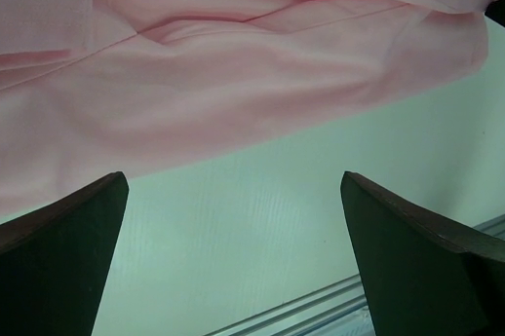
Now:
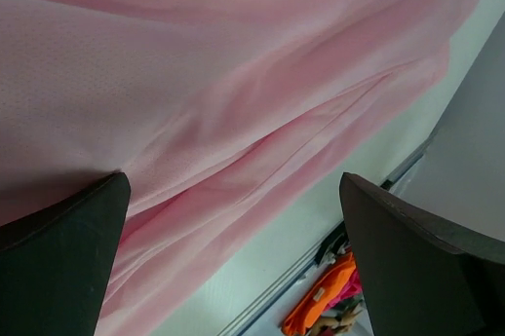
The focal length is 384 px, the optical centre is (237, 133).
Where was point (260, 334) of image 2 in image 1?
out of view
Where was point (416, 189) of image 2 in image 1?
hidden
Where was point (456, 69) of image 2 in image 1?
out of view
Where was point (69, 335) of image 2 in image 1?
on the gripper
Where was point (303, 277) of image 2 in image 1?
[363, 310]
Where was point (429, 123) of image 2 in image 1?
[501, 182]
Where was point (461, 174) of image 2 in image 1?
out of view
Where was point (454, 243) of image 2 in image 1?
on the gripper
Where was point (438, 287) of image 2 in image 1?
on the gripper
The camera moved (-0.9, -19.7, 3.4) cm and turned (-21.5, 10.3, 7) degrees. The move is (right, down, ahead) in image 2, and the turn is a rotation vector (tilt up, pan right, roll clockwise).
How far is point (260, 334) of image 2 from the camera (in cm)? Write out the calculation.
In image 1: out of view, so can't triangulate
Depth by eye ≈ 59.2 cm
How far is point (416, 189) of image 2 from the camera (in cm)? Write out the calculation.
In image 1: hidden, so can't triangulate
Depth by eye ≈ 87.7 cm
